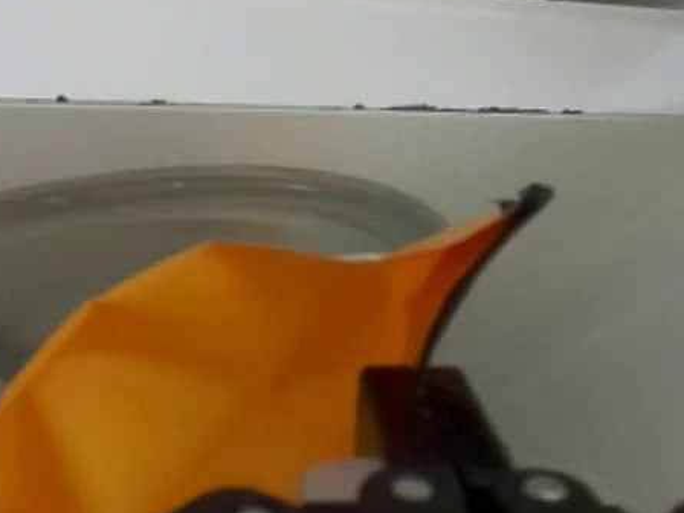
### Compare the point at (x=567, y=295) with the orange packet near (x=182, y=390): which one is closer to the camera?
the orange packet near (x=182, y=390)

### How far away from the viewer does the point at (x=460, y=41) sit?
approx. 311 millimeters

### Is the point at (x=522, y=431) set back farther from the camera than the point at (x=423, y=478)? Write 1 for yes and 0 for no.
1

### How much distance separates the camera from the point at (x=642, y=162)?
approx. 364 millimeters

